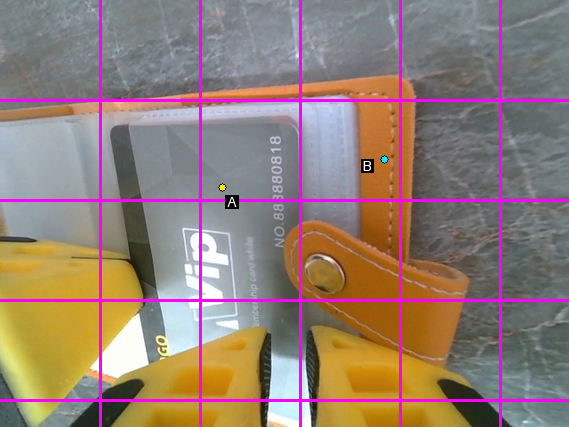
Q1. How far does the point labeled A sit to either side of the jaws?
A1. 1.7 cm to the left, approximately.

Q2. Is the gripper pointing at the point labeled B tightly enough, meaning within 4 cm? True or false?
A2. false

